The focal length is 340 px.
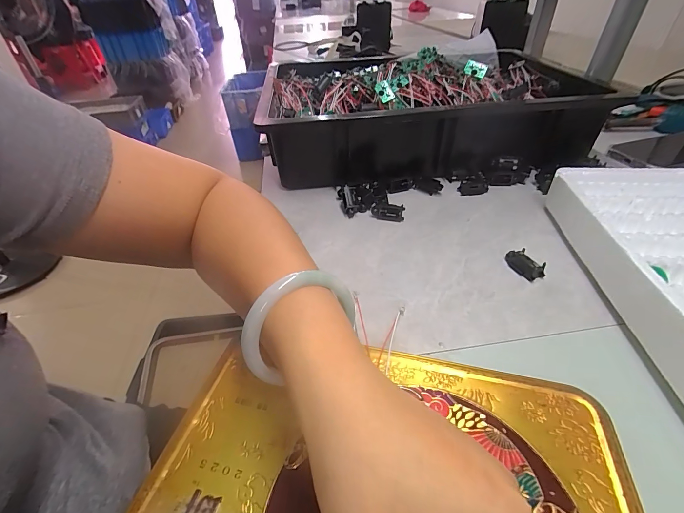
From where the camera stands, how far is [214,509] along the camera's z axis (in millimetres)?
163

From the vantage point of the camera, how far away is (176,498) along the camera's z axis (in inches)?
6.61

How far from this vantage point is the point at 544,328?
25.2 cm

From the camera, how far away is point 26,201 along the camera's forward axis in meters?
0.170

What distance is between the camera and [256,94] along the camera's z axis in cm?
211.1

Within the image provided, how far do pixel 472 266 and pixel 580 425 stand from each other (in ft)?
0.491

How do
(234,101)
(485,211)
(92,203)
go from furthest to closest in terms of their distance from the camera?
1. (234,101)
2. (485,211)
3. (92,203)

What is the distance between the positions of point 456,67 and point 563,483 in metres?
0.602

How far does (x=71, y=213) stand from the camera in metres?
0.187

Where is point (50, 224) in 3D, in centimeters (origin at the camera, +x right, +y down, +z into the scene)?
(-15.8, -1.8, 18.3)

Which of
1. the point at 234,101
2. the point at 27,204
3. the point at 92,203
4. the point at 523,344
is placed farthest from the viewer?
the point at 234,101

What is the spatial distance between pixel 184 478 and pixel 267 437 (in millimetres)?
45

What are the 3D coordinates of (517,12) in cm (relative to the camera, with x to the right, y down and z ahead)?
(51.7, -71.7, 99.0)

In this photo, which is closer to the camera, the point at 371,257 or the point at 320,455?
the point at 320,455

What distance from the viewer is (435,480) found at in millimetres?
110

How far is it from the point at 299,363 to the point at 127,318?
1.542m

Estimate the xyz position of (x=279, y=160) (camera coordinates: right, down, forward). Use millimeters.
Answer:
(-75, -115, 404)

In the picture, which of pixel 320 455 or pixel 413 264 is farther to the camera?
pixel 413 264

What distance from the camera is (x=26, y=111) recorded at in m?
0.167

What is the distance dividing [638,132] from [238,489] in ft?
2.289

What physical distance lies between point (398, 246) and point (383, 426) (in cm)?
23.0

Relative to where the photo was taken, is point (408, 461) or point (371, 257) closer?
point (408, 461)

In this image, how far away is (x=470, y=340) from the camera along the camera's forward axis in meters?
0.247
